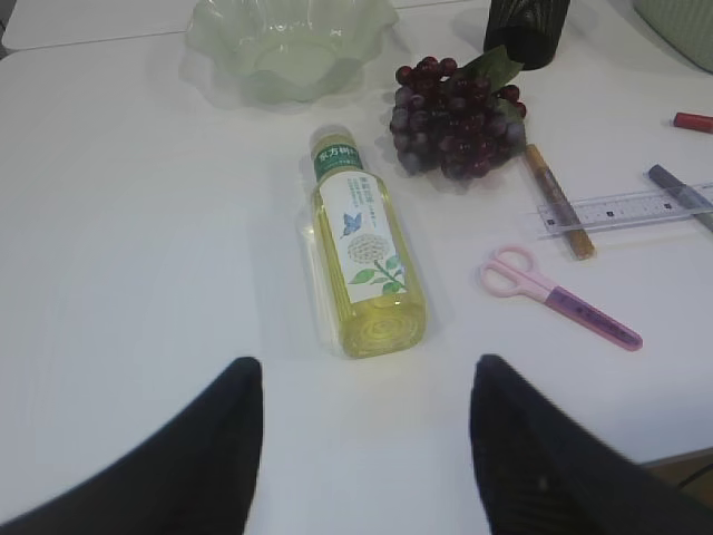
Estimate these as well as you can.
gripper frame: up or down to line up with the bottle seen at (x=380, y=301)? down
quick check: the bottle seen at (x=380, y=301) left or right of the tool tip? right
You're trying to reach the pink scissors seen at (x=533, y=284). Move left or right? right
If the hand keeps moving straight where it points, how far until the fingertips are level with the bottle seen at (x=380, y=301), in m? 0.208 metres
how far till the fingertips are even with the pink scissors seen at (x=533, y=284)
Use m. 0.282 metres
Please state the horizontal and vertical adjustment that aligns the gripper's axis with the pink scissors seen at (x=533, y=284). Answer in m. right: 0.131 metres, down: 0.103 metres
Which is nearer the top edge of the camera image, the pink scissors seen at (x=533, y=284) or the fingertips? the pink scissors seen at (x=533, y=284)
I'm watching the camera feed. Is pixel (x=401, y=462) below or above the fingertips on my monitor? below
